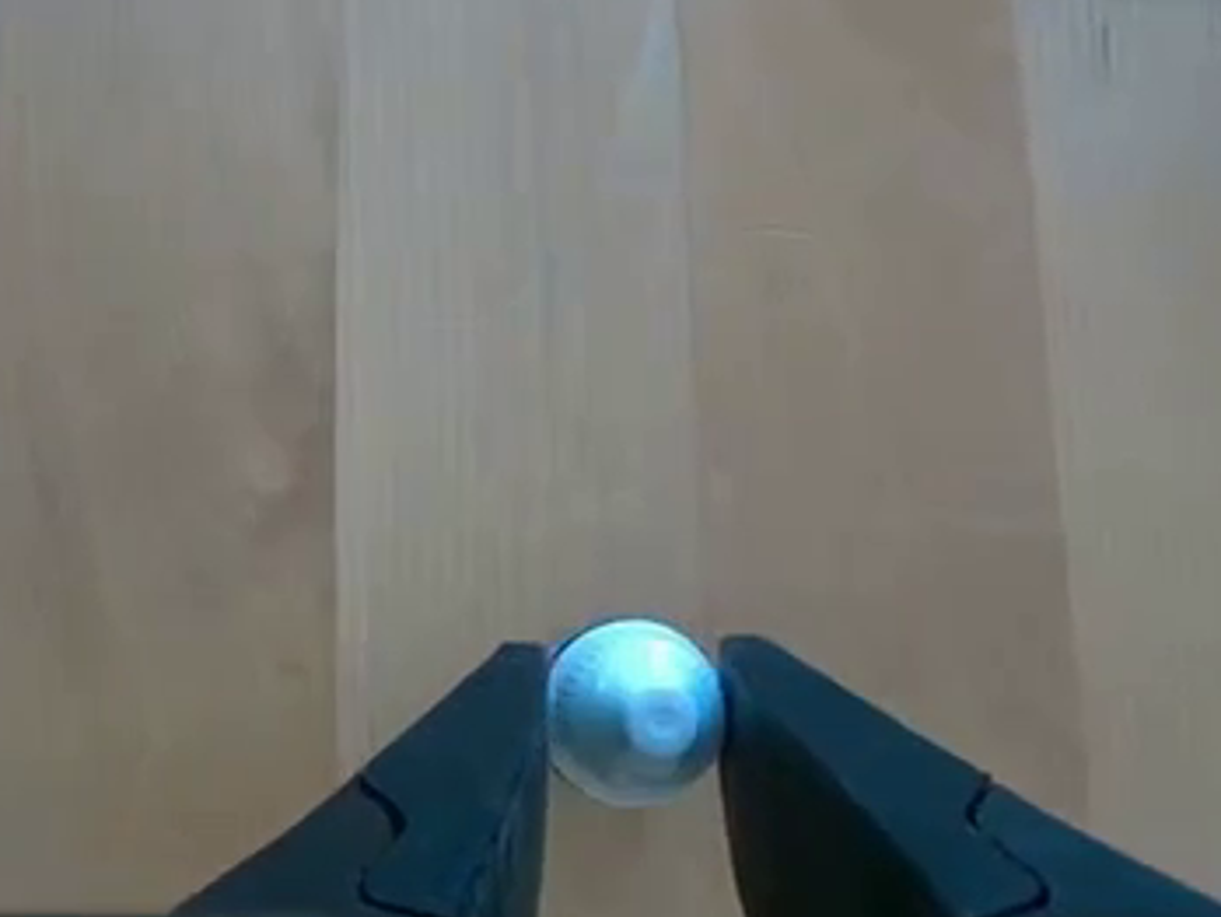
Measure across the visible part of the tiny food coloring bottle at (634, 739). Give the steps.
Actual size ≈ 1.7 cm
Edge pixels: (634, 621), (634, 806)
Size in pixels = 806 - 621 = 185 px
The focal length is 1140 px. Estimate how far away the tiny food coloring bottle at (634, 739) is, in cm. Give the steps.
Distance from the camera = focal length × actual size / size in pixels = 1140 × 1.7 / 185 = 10.5 cm
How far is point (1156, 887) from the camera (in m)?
0.06
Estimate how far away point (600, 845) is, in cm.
13.7
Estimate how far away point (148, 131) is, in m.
0.15
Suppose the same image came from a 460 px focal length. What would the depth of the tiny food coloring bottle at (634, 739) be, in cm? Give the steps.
Distance from the camera = focal length × actual size / size in pixels = 460 × 1.7 / 185 = 4.2 cm
